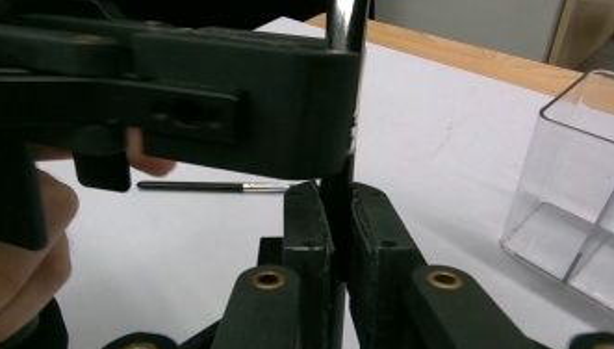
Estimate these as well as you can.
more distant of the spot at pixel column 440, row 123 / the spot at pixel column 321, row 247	the spot at pixel column 440, row 123
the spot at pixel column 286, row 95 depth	7 cm
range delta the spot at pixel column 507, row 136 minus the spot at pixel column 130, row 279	7 cm
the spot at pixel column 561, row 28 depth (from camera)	130 cm
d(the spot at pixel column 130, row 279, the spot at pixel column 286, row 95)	25 cm
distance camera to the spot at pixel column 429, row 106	39 cm
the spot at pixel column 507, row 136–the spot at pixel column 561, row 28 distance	122 cm
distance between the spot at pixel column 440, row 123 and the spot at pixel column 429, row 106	3 cm
